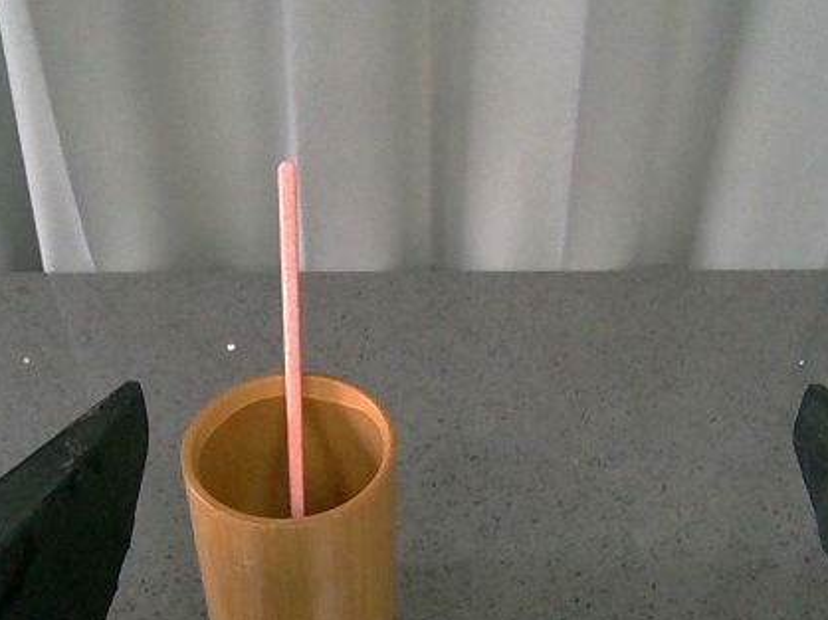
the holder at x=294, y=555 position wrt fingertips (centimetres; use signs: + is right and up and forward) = [-4, -16, 10]
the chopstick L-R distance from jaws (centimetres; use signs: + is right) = -5
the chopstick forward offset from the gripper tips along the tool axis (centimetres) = 18
